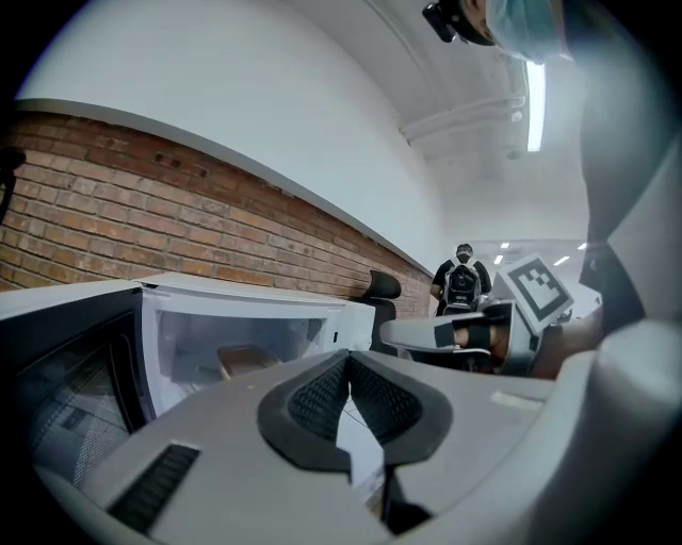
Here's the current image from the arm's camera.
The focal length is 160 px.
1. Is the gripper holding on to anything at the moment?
No, there is no object clearly held between its dark textured fingers.
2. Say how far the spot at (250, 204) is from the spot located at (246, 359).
Around 23.1 in.
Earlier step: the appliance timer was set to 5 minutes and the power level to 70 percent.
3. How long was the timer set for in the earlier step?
5 minutes
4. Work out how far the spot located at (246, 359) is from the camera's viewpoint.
It's 11.3 in away.
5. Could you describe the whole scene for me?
This is a wide fisheye view of an indoor room with a brick wall, white upper walls and long ceiling lights. A gripper with dark textured fingers is in front, near an open white appliance that looks like a microwave. A person wearing a backpack stands in the background, and someone in a face mask is partly visible at the top.
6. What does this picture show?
It shows a gripper in front of an open, microwave-like white appliance beside a brick wall, with people nearby in a bright room.
